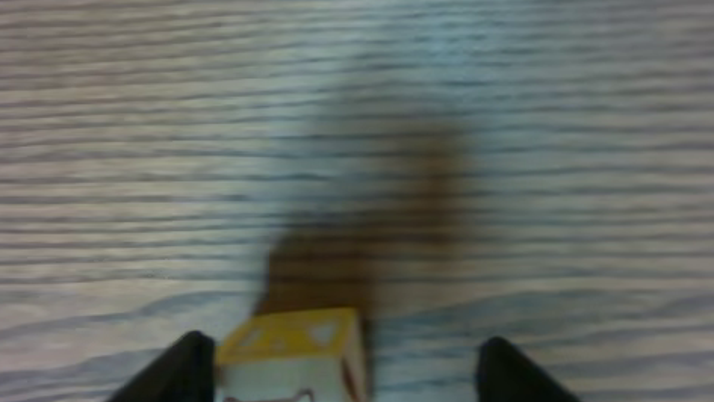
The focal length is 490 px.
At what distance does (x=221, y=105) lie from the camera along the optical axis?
4.99 inches

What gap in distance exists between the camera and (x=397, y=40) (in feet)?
0.396

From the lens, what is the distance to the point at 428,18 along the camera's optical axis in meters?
0.119

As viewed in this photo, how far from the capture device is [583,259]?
0.122 m

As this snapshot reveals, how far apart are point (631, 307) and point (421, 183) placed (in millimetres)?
61

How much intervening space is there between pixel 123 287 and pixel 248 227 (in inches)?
1.55

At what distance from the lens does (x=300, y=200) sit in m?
0.127

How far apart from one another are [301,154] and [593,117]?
0.073 metres

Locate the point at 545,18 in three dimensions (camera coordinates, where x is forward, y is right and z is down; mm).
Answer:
(117, 46, -44)

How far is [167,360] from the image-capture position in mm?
81

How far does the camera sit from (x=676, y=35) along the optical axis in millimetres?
114

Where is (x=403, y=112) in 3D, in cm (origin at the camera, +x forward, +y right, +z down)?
(12.2, 1.2, -2.2)

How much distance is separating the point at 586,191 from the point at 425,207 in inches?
1.56

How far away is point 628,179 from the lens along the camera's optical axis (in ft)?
0.390

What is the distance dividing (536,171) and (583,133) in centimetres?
1.4

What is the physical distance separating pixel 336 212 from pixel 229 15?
5.7 cm

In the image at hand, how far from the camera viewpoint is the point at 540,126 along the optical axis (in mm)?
120

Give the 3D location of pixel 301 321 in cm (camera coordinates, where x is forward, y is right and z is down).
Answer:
(12.2, -1.4, 3.0)
